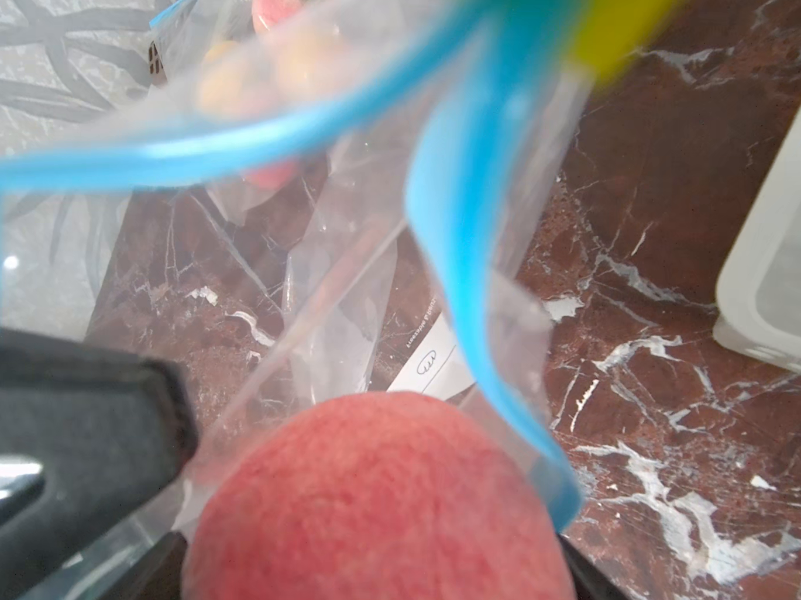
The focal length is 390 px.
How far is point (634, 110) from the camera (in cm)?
23.9
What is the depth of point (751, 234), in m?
0.142
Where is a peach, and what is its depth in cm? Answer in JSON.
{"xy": [381, 534], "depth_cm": 6.5}
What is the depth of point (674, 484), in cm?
20.6
